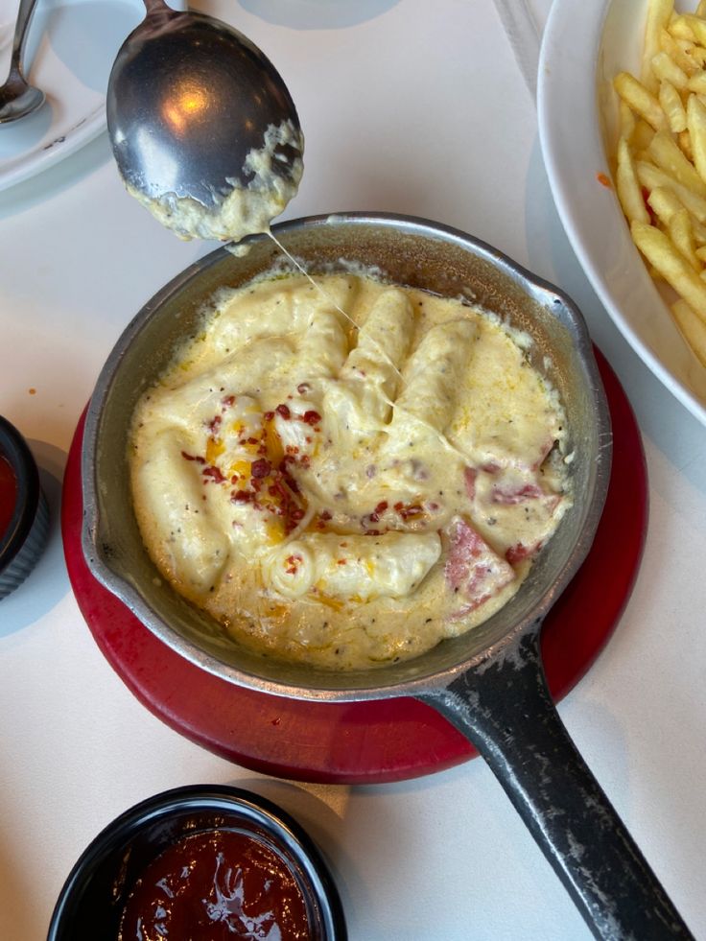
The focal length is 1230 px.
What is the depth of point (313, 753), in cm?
35.4
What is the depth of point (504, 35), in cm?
47.3
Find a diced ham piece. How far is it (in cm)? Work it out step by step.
Location: (474, 568)
Opposite edges: (460, 520), (482, 602)
Apparent size = √((482 - 460)² + (602 - 520)²) = 85 px
Physical size ≈ 2.5 cm
Distance from the camera = focal length × physical size / apparent size = 1230 × 2.5 / 85 = 36.2 cm
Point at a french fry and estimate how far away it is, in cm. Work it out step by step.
Location: (629, 185)
Opposite edges: (621, 137), (638, 222)
Apparent size = √((638 - 621)² + (222 - 137)²) = 87 px
Physical size ≈ 2.7 cm
Distance from the camera = focal length × physical size / apparent size = 1230 × 2.7 / 87 = 38.2 cm
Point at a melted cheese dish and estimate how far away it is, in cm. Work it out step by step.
Location: (348, 470)
Opposite edges: (133, 474), (567, 462)
Apparent size = √((567 - 133)² + (474 - 462)²) = 434 px
Physical size ≈ 13.3 cm
Distance from the camera = focal length × physical size / apparent size = 1230 × 13.3 / 434 = 37.7 cm
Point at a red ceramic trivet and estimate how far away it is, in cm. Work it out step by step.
Location: (364, 722)
Opposite edges: (143, 703), (632, 583)
Apparent size = √((632 - 143)² + (703 - 583)²) = 504 px
Physical size ≈ 14.9 cm
Distance from the camera = focal length × physical size / apparent size = 1230 × 14.9 / 504 = 36.4 cm
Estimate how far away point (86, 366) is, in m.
0.429
